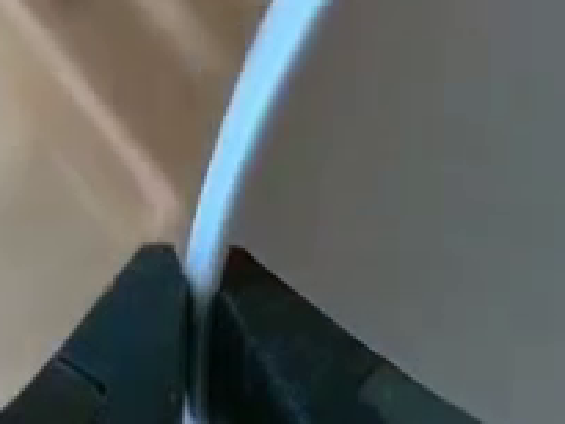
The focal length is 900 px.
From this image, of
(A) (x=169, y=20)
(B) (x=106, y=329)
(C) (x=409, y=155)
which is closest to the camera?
(B) (x=106, y=329)

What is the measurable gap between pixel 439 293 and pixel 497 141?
22 mm

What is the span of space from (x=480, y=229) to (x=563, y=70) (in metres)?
0.024

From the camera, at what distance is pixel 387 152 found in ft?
0.379

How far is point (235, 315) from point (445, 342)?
2.08 inches

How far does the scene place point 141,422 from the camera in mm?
65

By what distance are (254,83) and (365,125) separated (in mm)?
19

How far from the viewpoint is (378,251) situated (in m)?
0.121

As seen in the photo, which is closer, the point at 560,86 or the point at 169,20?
the point at 560,86

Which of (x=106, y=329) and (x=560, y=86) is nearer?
(x=106, y=329)

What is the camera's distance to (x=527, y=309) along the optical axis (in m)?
0.138

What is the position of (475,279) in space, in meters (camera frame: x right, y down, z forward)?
(0.026, 0.009, 0.131)

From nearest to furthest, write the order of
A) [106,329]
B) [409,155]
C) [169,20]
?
[106,329]
[409,155]
[169,20]

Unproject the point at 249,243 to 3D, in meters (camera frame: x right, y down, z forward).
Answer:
(-0.004, 0.004, 0.108)

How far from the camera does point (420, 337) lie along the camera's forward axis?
5.10 inches

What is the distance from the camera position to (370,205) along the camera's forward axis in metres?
0.117

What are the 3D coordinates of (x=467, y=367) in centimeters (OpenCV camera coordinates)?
(2.5, 2.2, 13.6)

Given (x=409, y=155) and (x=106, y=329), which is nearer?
(x=106, y=329)

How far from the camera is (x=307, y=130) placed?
0.353ft

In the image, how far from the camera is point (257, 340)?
0.082 metres

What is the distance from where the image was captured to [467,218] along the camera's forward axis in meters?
0.126

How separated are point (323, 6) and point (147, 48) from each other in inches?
3.76

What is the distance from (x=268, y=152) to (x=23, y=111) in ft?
0.862
